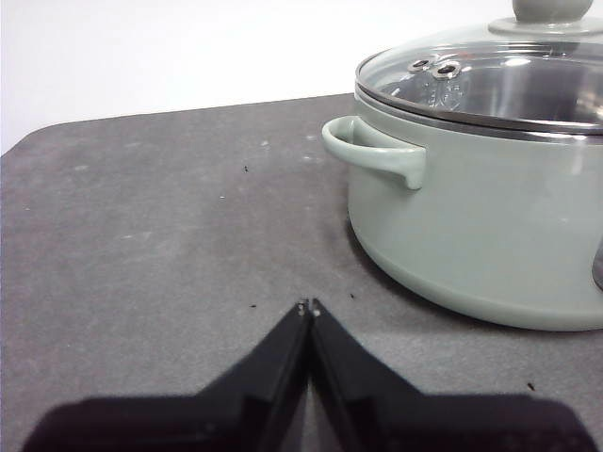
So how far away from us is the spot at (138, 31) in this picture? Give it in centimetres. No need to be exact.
67 centimetres
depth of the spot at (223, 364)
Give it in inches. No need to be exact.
10 inches
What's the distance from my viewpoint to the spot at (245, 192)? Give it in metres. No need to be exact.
0.46 metres
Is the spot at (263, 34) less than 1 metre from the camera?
Yes
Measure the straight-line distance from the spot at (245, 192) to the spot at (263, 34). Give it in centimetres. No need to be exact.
37 centimetres
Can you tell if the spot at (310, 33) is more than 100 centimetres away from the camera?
No
